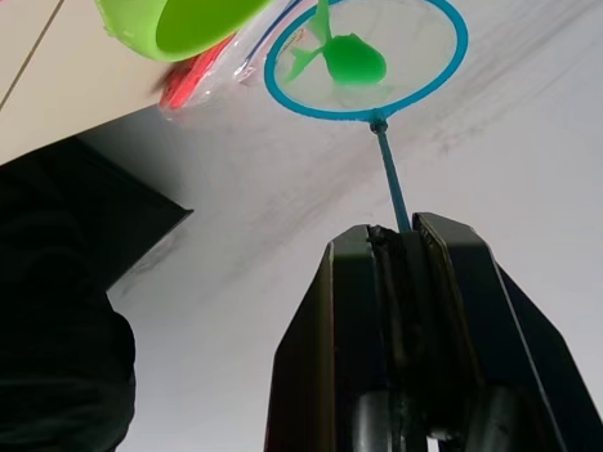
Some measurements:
Straight-line distance, the surface at (577, 10) to the surface at (278, 401): 81.0 cm.
Of the surface at (577, 10) and the surface at (66, 307), the camera is farther from the surface at (66, 307).
The distance from the camera to the surface at (451, 111) is 78.9 cm.
